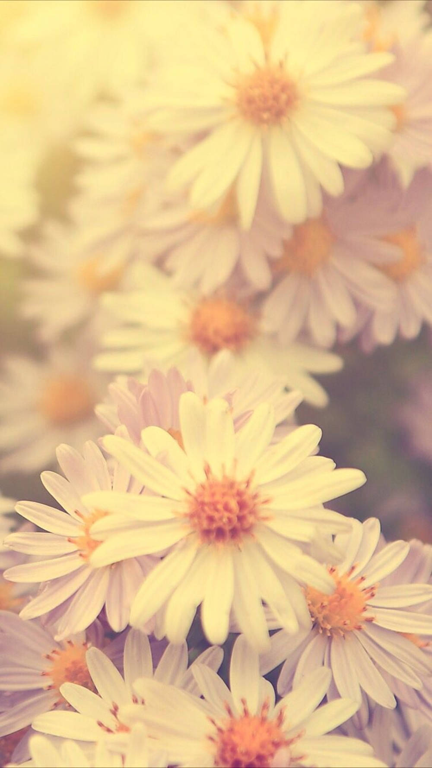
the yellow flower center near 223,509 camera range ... 6.2 in
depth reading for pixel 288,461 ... 6.3 in
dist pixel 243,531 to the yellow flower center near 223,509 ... 0.2 in
